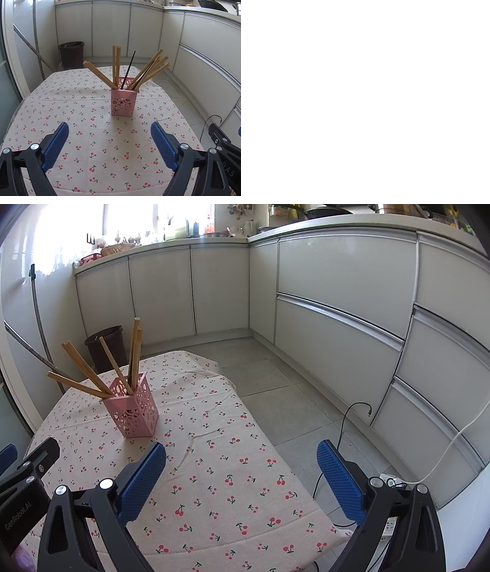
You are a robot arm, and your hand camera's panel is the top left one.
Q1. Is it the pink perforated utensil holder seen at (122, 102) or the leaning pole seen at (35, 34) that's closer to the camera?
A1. pink perforated utensil holder

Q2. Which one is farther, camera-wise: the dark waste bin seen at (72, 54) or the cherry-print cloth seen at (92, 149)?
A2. dark waste bin

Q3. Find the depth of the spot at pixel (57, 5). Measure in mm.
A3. 733

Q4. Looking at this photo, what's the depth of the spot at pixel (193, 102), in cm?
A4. 83.0

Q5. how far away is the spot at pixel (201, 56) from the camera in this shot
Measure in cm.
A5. 65.2

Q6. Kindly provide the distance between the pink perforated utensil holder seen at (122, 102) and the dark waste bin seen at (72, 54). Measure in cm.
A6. 81.8

